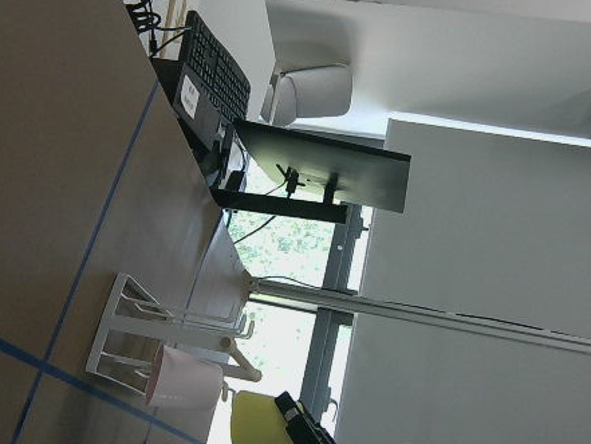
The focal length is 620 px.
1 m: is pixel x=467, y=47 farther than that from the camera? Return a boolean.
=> true
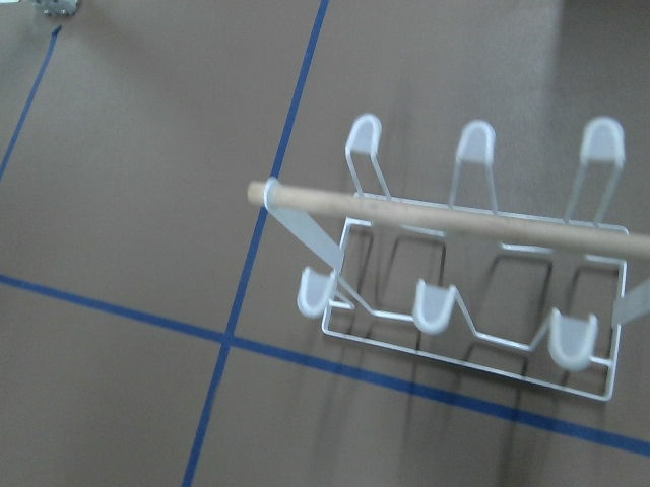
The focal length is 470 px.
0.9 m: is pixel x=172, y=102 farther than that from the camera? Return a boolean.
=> false
